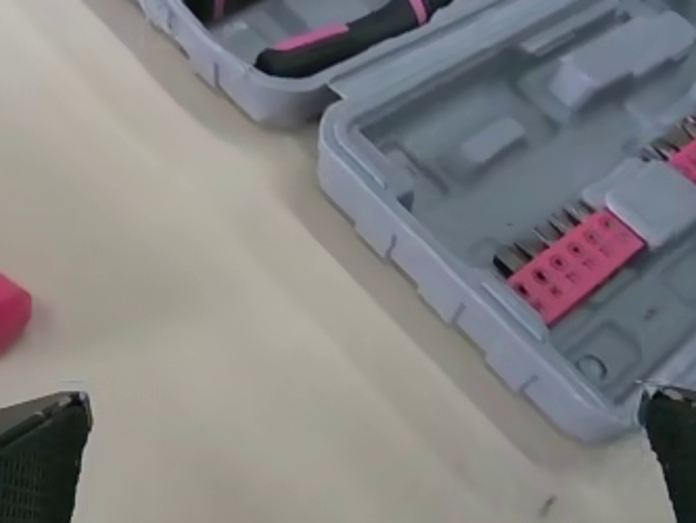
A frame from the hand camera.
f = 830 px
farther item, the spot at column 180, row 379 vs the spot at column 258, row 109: The spot at column 258, row 109.
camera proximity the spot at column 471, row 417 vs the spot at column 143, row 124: The spot at column 471, row 417.
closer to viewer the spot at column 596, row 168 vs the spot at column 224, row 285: The spot at column 224, row 285.
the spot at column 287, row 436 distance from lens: 7.6 inches.
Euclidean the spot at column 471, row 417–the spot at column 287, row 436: 1.9 inches.
